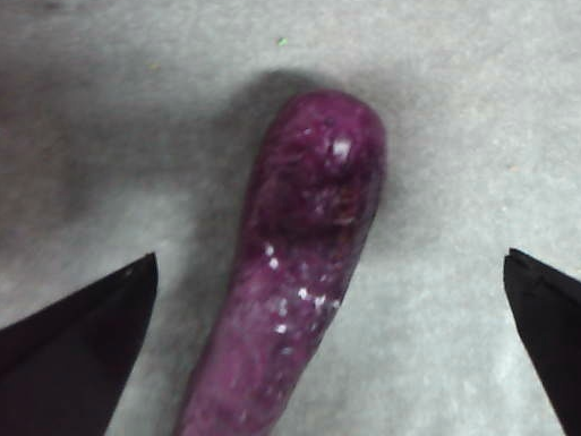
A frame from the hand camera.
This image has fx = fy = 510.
fingertips → the eggplant at pixel <301, 266> (cm) = 1.6
